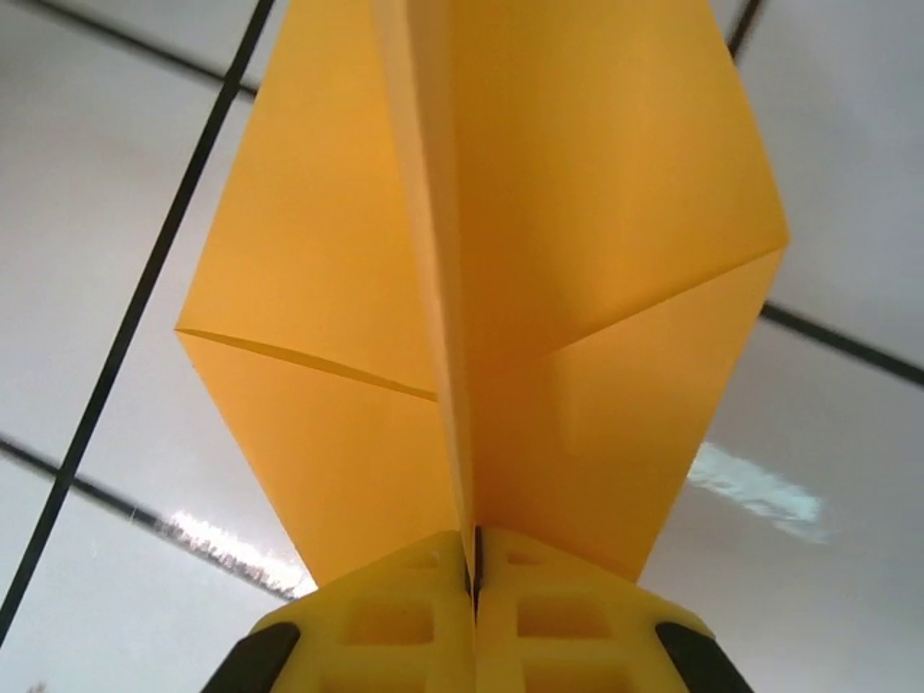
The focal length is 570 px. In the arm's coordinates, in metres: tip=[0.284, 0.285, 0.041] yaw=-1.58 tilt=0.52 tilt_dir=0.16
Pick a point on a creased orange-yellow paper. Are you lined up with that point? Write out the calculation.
Creased orange-yellow paper: pixel (488, 260)
Spot straight below the gripper: (487, 515)
Gap right in the image ≈ 0.004 m
Gap up in the image ≈ 0.050 m
Image right, in the arm's axes = (cos(yaw), sin(yaw)) = (cos(-1.58), sin(-1.58)) = (-0.009, -1.000)
Image up, in the arm's axes = (-sin(yaw), cos(yaw)) = (1.000, -0.009)
Move = gap right * image right + gap up * image up = 0.004 * (-0.009, -1.000) + 0.050 * (1.000, -0.009) = (0.050, -0.004) m
Target = tip + move = (0.284, 0.285) + (0.050, -0.004) = (0.334, 0.281) m
Length of the move = sqrt(0.050^2 + (-0.004)^2) = 0.050 m
Lined up (within 0.02 m)? 0.050 >= 0.02, so no
